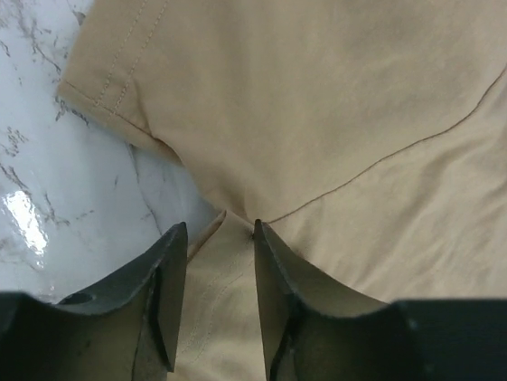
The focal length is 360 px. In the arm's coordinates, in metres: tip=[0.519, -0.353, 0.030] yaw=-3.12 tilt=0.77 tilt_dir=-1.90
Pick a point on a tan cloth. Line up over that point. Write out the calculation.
Tan cloth: at (329, 100)
Spot straight below the gripper: (214, 226)
Error right in the image: about 0.057 m
Error up in the image: about 0.055 m
Image right, in the arm's axes = (cos(yaw), sin(yaw)) = (cos(-3.12), sin(-3.12)) = (-1.000, -0.022)
Image up, in the arm's axes = (-sin(yaw), cos(yaw)) = (0.022, -1.000)
Move = error right * image right + error up * image up = 0.057 * (-1.000, -0.022) + 0.055 * (0.022, -1.000) = (-0.056, -0.056) m
Target = tip + move = (0.519, -0.353) + (-0.056, -0.056) = (0.463, -0.409) m
Distance to move = sqrt((-0.056)^2 + (-0.056)^2) = 0.079 m
Already lined up (within 0.02 m)? 0.079 >= 0.02, so no
